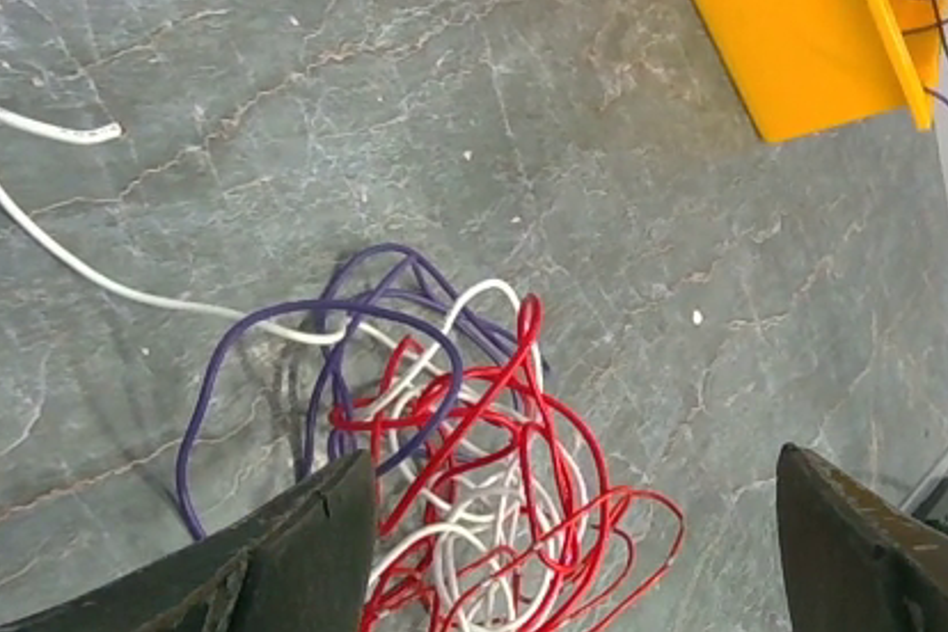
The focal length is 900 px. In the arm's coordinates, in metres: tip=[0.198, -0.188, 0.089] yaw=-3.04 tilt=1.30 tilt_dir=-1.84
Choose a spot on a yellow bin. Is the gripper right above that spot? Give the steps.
Yellow bin: at (798, 3)
Spot straight below the gripper: (274, 506)
Gap right in the picture ~ 0.197 m
Gap up in the picture ~ 0.219 m
Picture right, in the arm's axes = (cos(yaw), sin(yaw)) = (cos(-3.04), sin(-3.04)) = (-0.995, -0.101)
Picture up, in the arm's axes = (-sin(yaw), cos(yaw)) = (0.101, -0.995)
Move = gap right * picture right + gap up * picture up = 0.197 * (-0.995, -0.101) + 0.219 * (0.101, -0.995) = (-0.174, -0.238) m
Target = tip + move = (0.198, -0.188) + (-0.174, -0.238) = (0.024, -0.426) m
Length of the move = sqrt((-0.174)**2 + (-0.238)**2) = 0.295 m
Lined up (within 0.02 m)? 0.295 >= 0.02, so no
